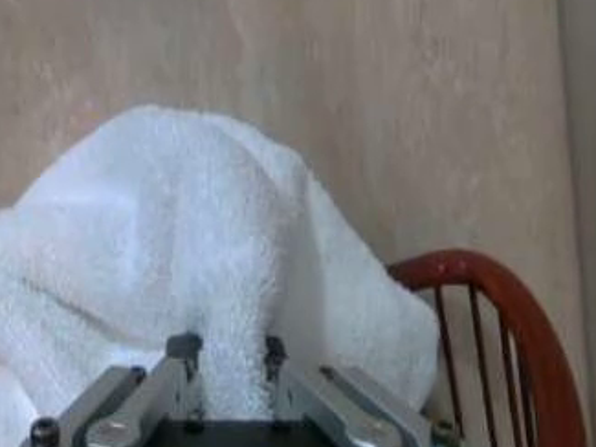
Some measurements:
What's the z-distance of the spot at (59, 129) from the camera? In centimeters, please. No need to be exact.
32 centimetres.
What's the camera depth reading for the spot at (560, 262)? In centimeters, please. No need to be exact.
It's about 40 centimetres away.
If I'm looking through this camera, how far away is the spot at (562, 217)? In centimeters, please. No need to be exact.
Looks like 39 centimetres.
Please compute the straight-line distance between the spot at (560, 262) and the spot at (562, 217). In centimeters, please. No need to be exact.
approx 2 centimetres
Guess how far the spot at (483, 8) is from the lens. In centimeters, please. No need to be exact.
Estimated at 35 centimetres.
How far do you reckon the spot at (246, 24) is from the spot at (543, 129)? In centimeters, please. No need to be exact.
Close to 18 centimetres.
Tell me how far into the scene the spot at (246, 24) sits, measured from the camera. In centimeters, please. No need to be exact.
Maybe 33 centimetres.
